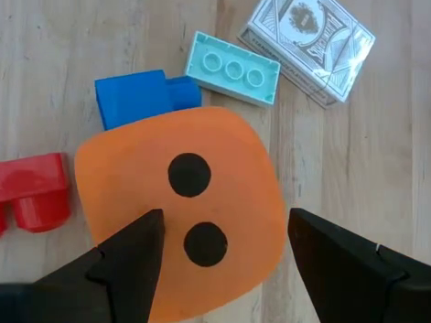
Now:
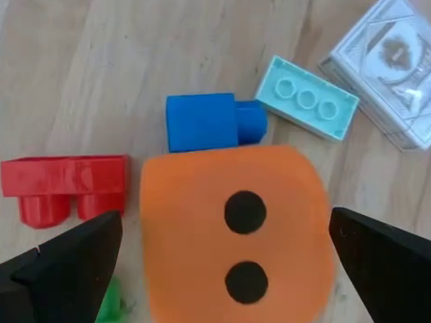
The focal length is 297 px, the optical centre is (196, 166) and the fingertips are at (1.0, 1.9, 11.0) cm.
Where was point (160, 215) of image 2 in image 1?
[105, 192]
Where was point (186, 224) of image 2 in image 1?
[132, 197]
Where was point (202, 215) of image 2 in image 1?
[146, 185]
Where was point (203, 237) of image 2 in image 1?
[152, 206]
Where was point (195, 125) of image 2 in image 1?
[129, 105]
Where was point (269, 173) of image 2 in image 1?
[209, 129]
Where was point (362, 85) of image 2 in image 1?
[281, 50]
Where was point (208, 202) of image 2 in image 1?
[150, 171]
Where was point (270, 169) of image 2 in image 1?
[210, 126]
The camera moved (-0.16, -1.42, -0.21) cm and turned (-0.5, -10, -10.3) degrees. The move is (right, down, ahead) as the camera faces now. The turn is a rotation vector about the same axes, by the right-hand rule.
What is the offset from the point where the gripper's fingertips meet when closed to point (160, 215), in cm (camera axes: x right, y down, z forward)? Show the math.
In image 1: (105, 192)
Lens distortion: small
Without the rotation = (105, 192) rotated by (0.5, 10, 10.3) degrees = (156, 177)
Disparity in y = 177 − 215 = -38 px
Pixels from centre = 177 − 166 = 11 px
Depth = (focal length × move down − pixels from centre × move ahead) ÷ disparity = (297 × (-1.42) − 11 × (-0.21)) ÷ (-38) = (-421.74 − (-2.31)) ÷ (-38) = -419.43 ÷ (-38) = 11.0 cm
Right of the camera = (x − centre x) × depth ÷ focal length = (160 − 196) × 11.0 ÷ 297 = -1.3 cm
Down from the camera = (y − centre y) × depth ÷ focal length = (215 − 166) × 11.0 ÷ 297 = 1.8 cm
From the fingertips = (right, down, depth) − fingertips = (-1.3, 1.8, 11.0) − (1.0, 1.9, 11.0) = (-2.3, -0.1, 0.0) cm
Is that point where the fingertips would close? maybe
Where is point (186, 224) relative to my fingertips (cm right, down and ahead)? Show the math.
In image 1: (132, 197)
Lens distortion: small
Without the rotation = (132, 197) rotated by (0.5, 10, 10.3) degrees = (180, 187)
Disparity in y = 187 − 224 = -37 px
Pixels from centre = 187 − 166 = 21 px
Depth = (focal length × move down − pixels from centre × move ahead) ÷ disparity = (297 × (-1.42) − 21 × (-0.21)) ÷ (-37) = (-421.74 − (-4.41)) ÷ (-37) = -417.33 ÷ (-37) = 11.3 cm
Right of the camera = (x − centre x) × depth ÷ focal length = (186 − 196) × 11.3 ÷ 297 = -0.4 cm
Down from the camera = (y − centre y) × depth ÷ focal length = (224 − 166) × 11.3 ÷ 297 = 2.2 cm
From the fingertips = (right, down, depth) − fingertips = (-0.4, 2.2, 11.3) − (1.0, 1.9, 11.0) = (-1.4, 0.3, 0.3) cm
Is that point where the fingertips would close? yes
